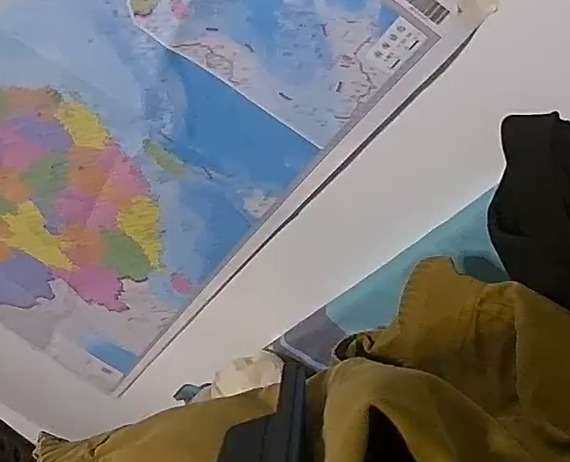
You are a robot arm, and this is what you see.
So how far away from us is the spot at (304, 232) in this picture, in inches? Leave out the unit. 17.8
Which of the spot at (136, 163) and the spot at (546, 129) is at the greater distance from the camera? spot at (136, 163)
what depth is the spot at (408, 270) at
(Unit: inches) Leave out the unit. 16.7
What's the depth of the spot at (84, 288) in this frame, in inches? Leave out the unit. 26.0
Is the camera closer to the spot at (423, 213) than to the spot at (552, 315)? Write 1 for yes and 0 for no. 0
